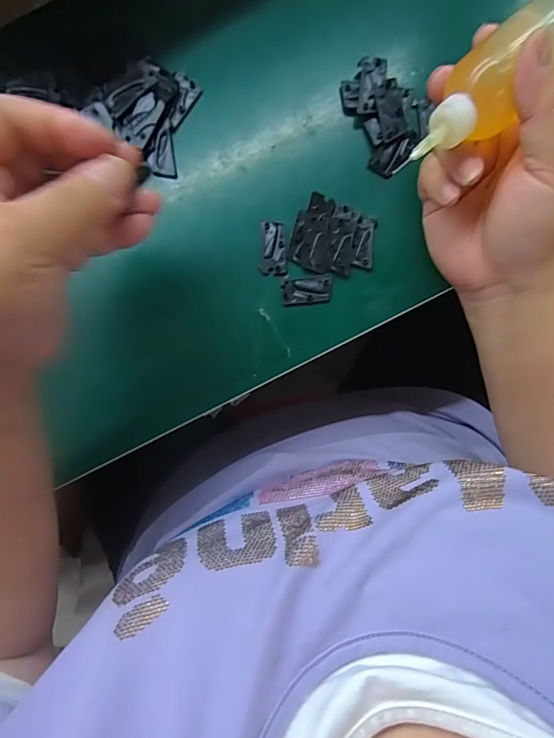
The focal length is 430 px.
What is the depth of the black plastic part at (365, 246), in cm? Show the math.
Opposite edges: (366, 216), (361, 270)
Actual size ≈ 3.6 cm
Size in the image = √((366 − 361)² + (270 − 216)²) = 54 px
Distance = focal length × actual size ÷ size in the image = 430 × 3.6 ÷ 54 = 28.7 cm
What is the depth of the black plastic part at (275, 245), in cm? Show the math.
Opposite edges: (275, 221), (273, 276)
Actual size ≈ 3.6 cm
Size in the image = √((275 − 273)² + (276 − 221)²) = 55 px
Distance = focal length × actual size ÷ size in the image = 430 × 3.6 ÷ 55 = 28.1 cm
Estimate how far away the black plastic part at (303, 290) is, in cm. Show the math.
Opposite edges: (281, 293), (332, 288)
Actual size ≈ 3.5 cm
Size in the image = √((332 − 281)² + (293 − 288)²) = 51 px
Distance = focal length × actual size ÷ size in the image = 430 × 3.5 ÷ 51 = 29.5 cm
